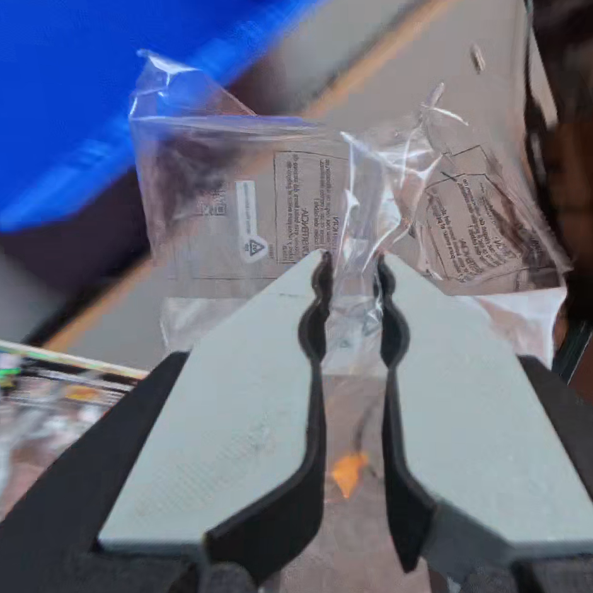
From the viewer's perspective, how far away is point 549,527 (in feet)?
0.203

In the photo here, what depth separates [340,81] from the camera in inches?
16.92

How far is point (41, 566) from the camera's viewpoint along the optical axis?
0.065 m

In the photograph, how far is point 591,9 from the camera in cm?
120.5

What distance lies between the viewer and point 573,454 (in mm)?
71

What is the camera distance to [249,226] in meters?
0.158

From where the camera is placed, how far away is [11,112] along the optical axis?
33.2cm

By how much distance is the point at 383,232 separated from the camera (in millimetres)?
161

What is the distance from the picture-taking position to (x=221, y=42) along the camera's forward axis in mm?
365
